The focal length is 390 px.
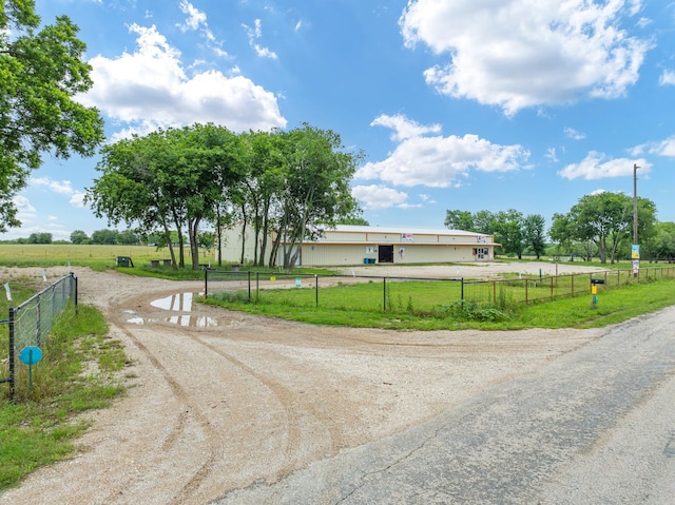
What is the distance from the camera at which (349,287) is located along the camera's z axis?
21.0m

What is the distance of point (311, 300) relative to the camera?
15133mm

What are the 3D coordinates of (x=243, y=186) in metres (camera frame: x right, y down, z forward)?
(-8.15, -5.74, 34.00)

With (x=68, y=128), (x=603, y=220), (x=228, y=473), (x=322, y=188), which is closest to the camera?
(x=228, y=473)

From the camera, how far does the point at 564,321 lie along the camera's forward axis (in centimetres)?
1116

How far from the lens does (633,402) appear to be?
5199mm

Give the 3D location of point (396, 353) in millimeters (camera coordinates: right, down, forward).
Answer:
(1182, 2045, 7953)

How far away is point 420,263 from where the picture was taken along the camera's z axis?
52.3m

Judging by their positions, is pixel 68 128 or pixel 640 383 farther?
pixel 68 128

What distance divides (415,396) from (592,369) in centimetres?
348

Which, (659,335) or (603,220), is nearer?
(659,335)

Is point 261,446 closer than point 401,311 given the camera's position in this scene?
Yes

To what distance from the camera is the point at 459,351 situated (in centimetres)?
809

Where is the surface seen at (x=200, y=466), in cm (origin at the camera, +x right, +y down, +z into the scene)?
(-126, 197, 363)

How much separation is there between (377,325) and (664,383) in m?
6.12

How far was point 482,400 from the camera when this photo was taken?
536 cm

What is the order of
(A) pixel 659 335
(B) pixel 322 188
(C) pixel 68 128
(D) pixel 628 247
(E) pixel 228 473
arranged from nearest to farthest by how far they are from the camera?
(E) pixel 228 473, (A) pixel 659 335, (C) pixel 68 128, (B) pixel 322 188, (D) pixel 628 247

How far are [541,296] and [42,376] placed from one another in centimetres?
1633

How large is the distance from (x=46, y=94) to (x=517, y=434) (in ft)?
61.2

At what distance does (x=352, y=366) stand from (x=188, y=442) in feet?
11.3

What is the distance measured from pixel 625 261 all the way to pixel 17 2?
83.2m

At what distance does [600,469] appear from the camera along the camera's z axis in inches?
140

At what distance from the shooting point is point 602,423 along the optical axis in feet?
14.9
